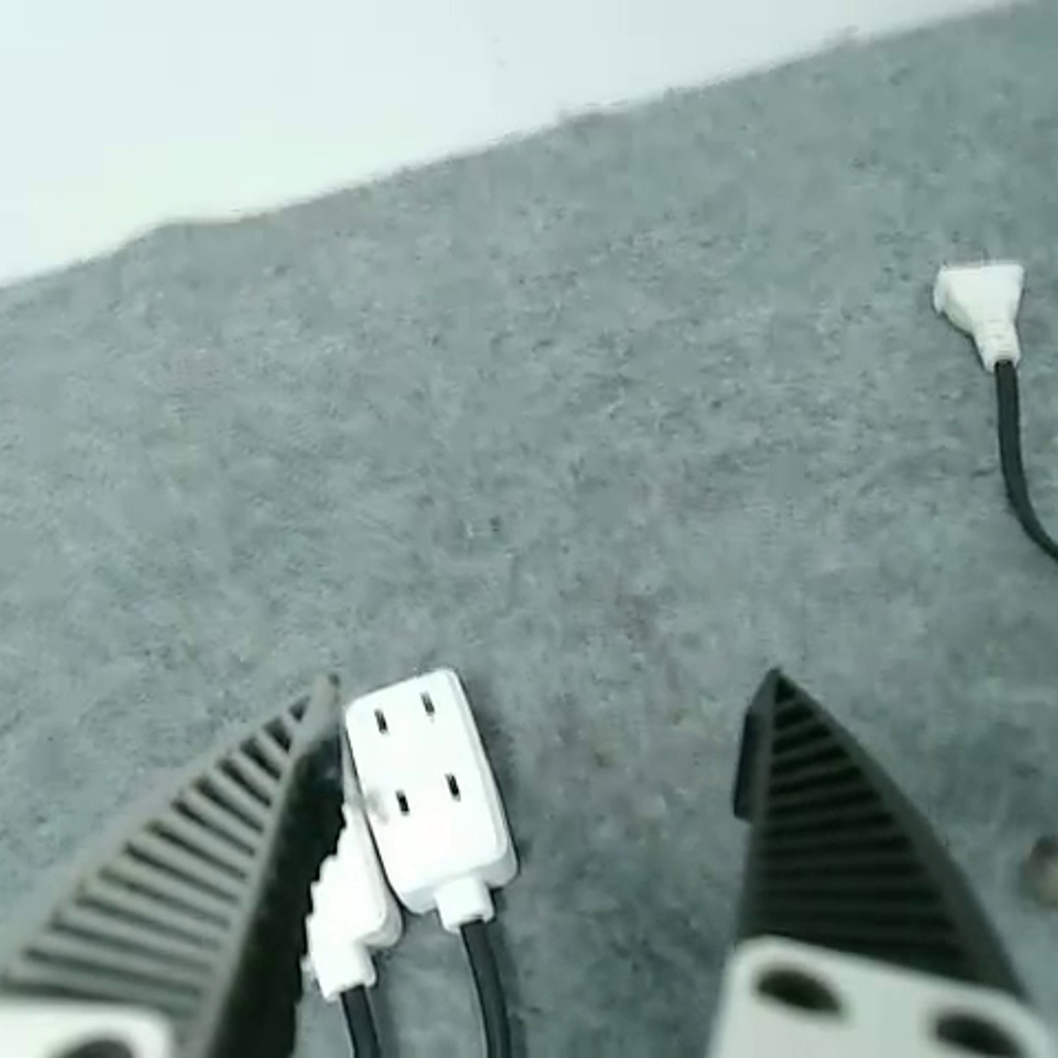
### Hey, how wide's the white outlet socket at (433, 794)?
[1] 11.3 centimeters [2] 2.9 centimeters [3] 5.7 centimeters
2

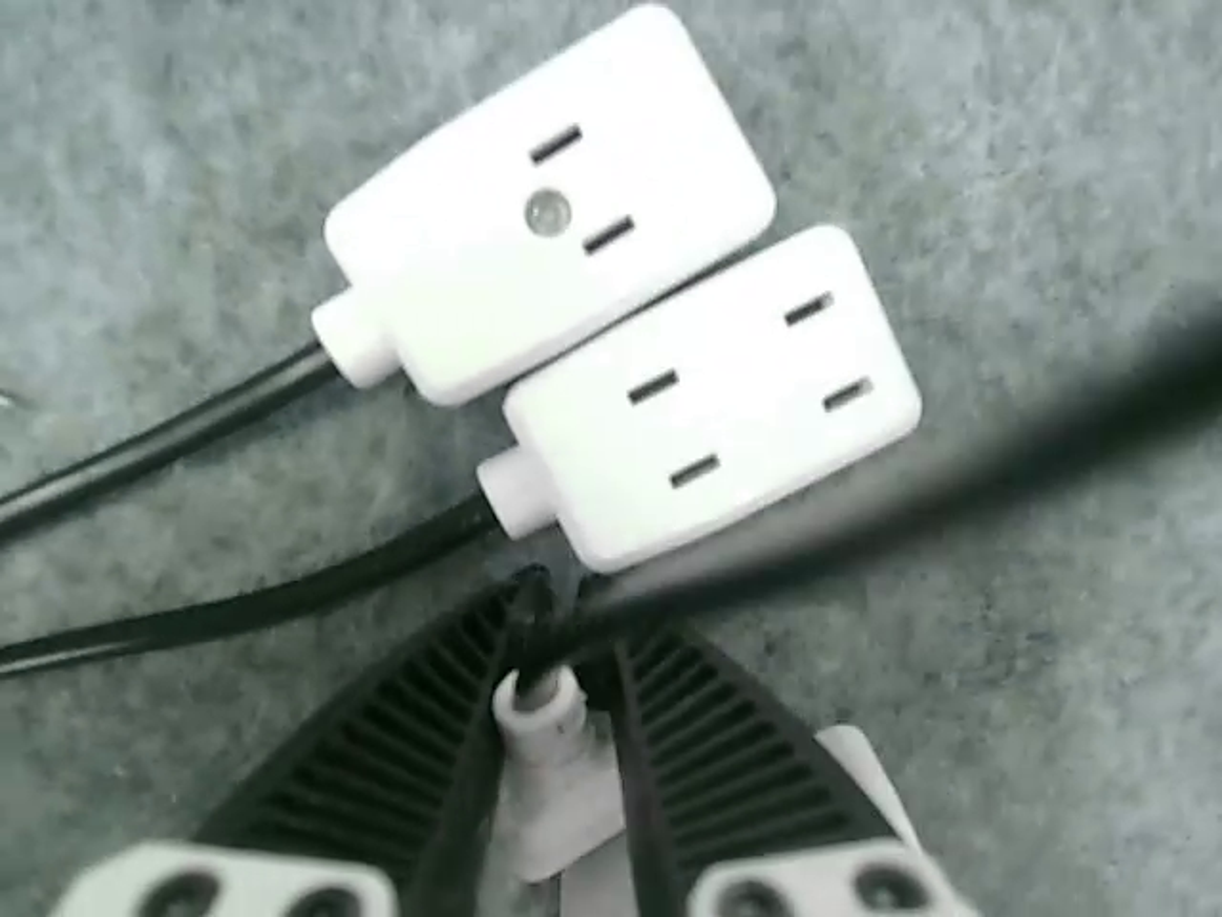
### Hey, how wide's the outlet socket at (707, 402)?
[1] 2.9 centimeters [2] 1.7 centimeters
1

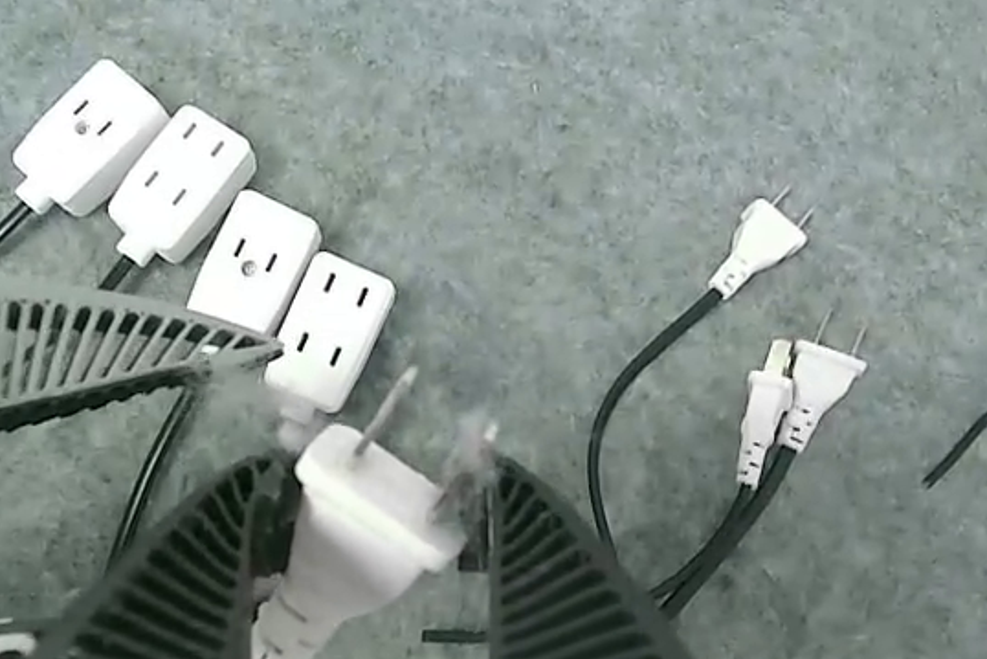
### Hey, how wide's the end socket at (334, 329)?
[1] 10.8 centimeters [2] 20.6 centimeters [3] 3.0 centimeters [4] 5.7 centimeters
3

